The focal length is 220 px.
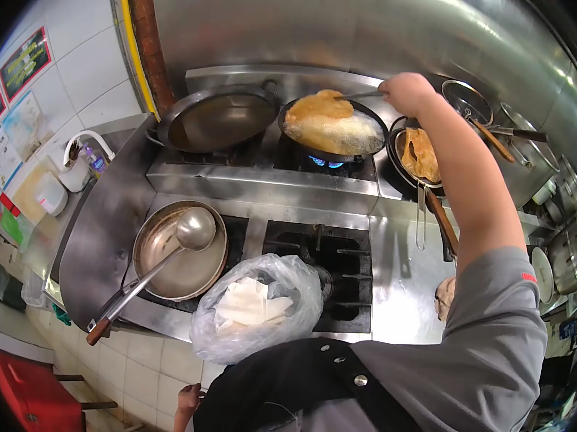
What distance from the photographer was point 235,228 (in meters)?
0.639

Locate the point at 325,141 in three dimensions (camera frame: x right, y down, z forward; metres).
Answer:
(0.102, -0.206, 0.582)

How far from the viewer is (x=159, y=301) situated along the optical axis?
1.652 ft

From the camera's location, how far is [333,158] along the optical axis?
0.592 meters

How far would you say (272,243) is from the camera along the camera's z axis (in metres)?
0.619

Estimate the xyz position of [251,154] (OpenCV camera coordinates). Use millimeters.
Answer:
(-114, -189, 659)

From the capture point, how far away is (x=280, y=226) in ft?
2.161

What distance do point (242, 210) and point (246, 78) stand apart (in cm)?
51.7

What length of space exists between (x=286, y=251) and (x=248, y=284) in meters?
0.184

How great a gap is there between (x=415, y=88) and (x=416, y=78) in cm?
3.4

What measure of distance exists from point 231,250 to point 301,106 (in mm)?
423

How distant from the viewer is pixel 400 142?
640mm

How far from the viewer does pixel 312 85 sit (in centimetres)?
86.0

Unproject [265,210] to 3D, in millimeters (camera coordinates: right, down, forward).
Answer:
(-71, -16, 680)

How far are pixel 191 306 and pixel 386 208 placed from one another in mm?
666

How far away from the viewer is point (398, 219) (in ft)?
2.221

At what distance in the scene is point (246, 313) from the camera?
46.0 centimetres

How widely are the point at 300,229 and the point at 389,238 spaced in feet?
0.911
